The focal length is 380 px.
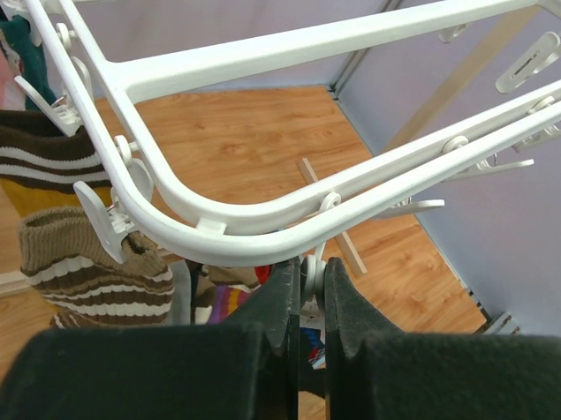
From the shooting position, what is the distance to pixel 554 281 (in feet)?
2.390

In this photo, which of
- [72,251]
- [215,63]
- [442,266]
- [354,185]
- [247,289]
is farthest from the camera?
[442,266]

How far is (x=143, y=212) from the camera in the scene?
11.4 centimetres

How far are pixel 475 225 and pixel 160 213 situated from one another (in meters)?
0.872

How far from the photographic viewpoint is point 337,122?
3.128ft

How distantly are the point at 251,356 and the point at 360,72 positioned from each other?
3.489 ft

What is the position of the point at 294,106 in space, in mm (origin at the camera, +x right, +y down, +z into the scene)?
(36, -249, 918)

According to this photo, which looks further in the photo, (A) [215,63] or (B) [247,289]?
(B) [247,289]

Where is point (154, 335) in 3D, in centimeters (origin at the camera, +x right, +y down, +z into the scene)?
(-1.1, 1.1, 3.5)

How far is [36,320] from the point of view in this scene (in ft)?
1.599

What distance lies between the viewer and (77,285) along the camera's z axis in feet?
0.825

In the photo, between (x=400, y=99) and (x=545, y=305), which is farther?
(x=400, y=99)

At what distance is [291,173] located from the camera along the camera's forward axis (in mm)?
794

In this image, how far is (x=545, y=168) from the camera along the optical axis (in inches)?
27.34

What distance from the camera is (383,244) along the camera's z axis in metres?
0.790

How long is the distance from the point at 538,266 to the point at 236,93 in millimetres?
746

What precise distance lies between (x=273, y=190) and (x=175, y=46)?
1.030 ft

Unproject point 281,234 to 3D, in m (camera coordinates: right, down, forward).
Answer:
(0.001, 0.007, 0.117)

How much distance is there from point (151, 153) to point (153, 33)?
63.3 centimetres

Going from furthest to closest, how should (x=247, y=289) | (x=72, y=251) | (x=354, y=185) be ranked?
(x=247, y=289) > (x=72, y=251) > (x=354, y=185)

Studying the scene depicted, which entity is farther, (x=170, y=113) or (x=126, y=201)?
(x=170, y=113)

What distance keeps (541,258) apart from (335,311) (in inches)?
33.26

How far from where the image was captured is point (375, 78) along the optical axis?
970 millimetres
